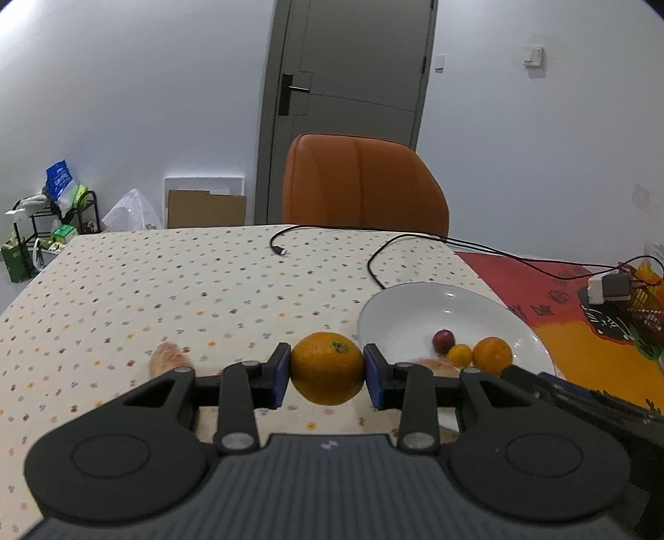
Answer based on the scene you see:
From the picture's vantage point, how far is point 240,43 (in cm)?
117.1

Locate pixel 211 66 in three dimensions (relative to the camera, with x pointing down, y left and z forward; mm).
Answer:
(-1062, 587, 1203)

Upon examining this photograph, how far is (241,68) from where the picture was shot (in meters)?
1.244

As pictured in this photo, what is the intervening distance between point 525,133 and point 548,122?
11.8 cm

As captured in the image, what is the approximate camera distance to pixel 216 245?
0.434 m

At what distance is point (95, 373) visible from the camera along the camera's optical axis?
0.679 ft

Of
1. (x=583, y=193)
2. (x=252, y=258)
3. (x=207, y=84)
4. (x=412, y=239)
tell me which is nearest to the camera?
(x=252, y=258)

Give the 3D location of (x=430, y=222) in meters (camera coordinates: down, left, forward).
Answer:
(-0.142, -0.259, 0.747)

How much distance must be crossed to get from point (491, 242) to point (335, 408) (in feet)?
3.553

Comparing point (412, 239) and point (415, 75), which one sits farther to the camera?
point (415, 75)

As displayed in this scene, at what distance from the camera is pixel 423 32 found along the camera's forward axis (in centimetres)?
126.0

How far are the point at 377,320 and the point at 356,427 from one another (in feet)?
0.349

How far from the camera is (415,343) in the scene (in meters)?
0.298

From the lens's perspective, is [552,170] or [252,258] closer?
[252,258]

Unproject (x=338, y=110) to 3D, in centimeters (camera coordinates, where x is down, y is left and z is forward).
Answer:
(-87.6, -4.7, 144.9)

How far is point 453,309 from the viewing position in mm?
332

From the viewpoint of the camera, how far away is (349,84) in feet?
4.543

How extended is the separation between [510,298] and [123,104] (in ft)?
5.992

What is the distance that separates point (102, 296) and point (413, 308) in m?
0.360

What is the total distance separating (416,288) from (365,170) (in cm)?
45.0

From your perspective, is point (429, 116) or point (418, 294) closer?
point (418, 294)

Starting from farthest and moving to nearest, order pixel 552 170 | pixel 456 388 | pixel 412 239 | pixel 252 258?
pixel 552 170, pixel 412 239, pixel 252 258, pixel 456 388

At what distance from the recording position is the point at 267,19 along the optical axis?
1.123 meters
